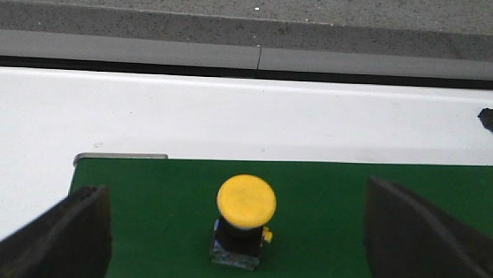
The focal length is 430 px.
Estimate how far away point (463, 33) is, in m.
0.51
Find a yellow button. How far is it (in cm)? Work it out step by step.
Pixel: (246, 202)
Endpoints: (217, 200), (275, 200)
Apparent span = 275 - 217 = 58 px
Actual span ≈ 3.5 cm
Distance = focal length · actual span / apparent span = 430 · 3.5 / 58 = 25.9 cm
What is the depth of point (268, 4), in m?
0.51
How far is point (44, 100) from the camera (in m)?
0.51
